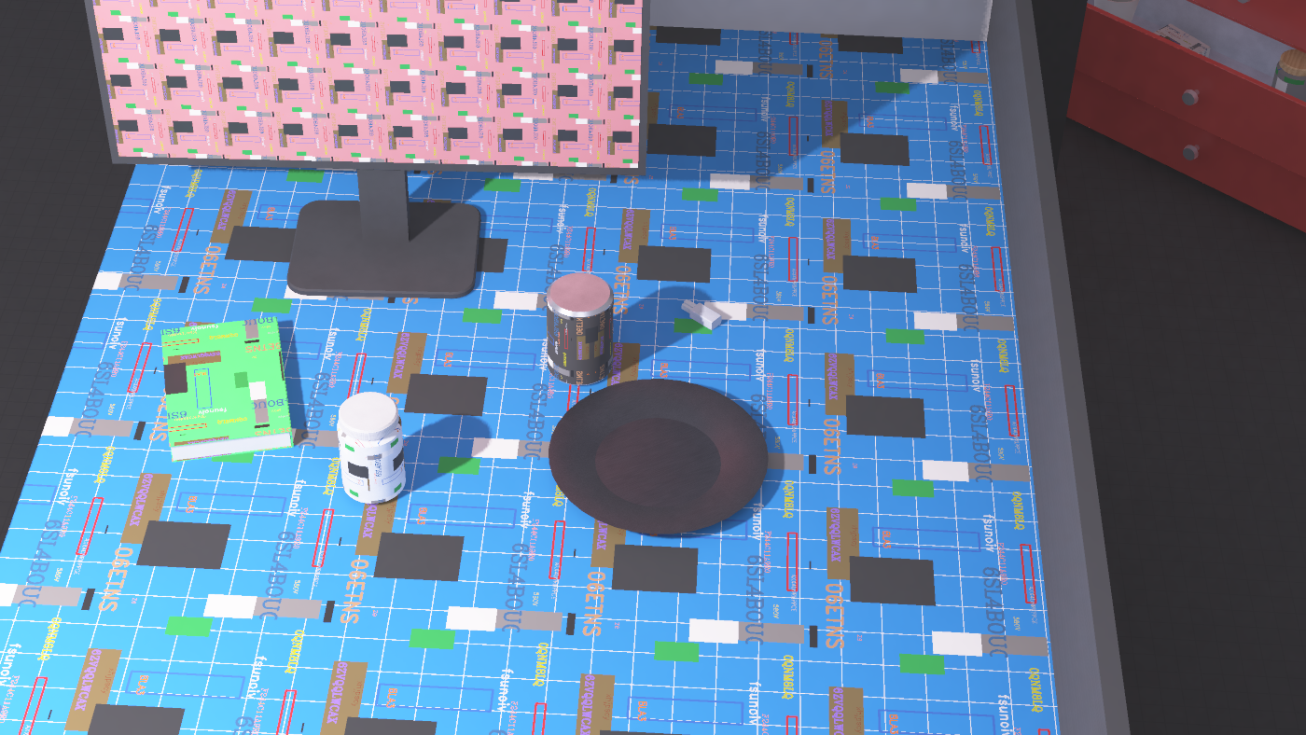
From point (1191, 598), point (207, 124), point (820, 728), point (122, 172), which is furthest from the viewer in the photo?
point (122, 172)

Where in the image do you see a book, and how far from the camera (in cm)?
[225, 389], 249.9 cm

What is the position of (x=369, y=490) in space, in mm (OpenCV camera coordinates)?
(-297, 129, 2389)

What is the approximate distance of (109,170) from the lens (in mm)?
4027

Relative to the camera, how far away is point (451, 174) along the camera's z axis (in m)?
2.828

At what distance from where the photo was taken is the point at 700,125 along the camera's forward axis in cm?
291.5

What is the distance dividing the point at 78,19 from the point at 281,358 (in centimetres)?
206.3

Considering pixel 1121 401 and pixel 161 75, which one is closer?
pixel 161 75

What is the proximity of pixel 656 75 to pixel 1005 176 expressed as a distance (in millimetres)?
491

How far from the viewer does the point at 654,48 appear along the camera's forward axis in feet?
9.972

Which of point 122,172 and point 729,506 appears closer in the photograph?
point 729,506

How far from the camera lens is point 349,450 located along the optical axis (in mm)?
2357

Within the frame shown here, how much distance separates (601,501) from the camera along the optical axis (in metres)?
2.406

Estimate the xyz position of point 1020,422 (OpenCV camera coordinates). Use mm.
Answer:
(407, 62, 2525)

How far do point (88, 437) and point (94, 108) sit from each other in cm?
181.9

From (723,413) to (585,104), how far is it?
383 mm

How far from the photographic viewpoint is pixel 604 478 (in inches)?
96.07

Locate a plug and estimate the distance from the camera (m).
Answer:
[702, 314], 2.626 m

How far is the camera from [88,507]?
7.863 feet
